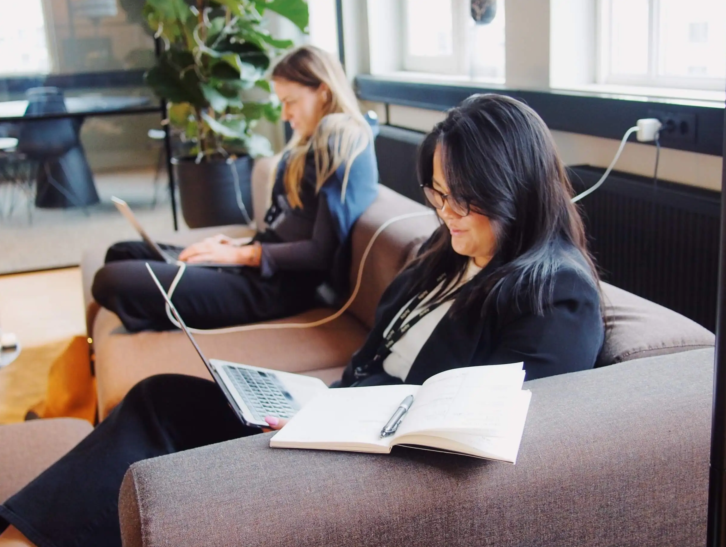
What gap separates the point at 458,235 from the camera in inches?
56.6

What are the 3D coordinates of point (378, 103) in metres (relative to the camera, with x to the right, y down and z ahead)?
(0.08, -0.85, 4.12)

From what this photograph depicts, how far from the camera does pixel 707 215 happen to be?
6.31 ft

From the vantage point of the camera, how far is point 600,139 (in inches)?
94.6

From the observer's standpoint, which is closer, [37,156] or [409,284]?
[409,284]

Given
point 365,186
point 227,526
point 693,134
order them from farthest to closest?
point 365,186 → point 693,134 → point 227,526

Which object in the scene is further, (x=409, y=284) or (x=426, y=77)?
(x=426, y=77)

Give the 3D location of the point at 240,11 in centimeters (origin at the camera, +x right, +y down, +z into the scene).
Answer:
(-61, -130, 408)

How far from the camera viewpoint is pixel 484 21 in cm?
330

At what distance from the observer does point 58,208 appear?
478cm

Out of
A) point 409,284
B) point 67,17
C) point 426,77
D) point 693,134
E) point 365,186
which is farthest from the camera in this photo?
point 67,17

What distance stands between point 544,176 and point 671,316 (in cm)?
34

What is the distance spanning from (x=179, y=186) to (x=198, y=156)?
225 mm

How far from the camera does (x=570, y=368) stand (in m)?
1.27

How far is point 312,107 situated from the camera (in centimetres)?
261

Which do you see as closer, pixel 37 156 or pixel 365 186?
pixel 365 186

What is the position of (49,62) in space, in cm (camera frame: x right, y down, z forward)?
(-175, -118, 459)

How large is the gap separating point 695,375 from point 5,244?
4.31m

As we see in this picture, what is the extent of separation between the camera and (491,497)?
40.0 inches

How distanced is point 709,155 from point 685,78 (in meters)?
0.43

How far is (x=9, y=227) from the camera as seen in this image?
185 inches

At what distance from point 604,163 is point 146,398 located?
152 cm

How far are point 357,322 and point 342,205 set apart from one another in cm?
35
